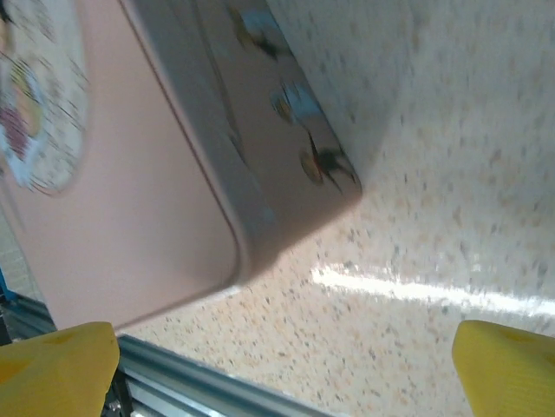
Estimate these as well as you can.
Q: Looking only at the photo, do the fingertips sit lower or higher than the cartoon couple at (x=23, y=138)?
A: In the photo, the fingertips appear lower than the cartoon couple at (x=23, y=138).
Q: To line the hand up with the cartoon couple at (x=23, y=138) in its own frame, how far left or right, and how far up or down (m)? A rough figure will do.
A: Move the gripper 0.12 m to the left and 0.03 m up.
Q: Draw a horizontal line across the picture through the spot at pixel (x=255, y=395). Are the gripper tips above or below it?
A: The gripper tips appear above the spot at pixel (x=255, y=395) in the picture.
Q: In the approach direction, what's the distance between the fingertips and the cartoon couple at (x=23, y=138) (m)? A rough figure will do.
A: Looks like 0.09 m.
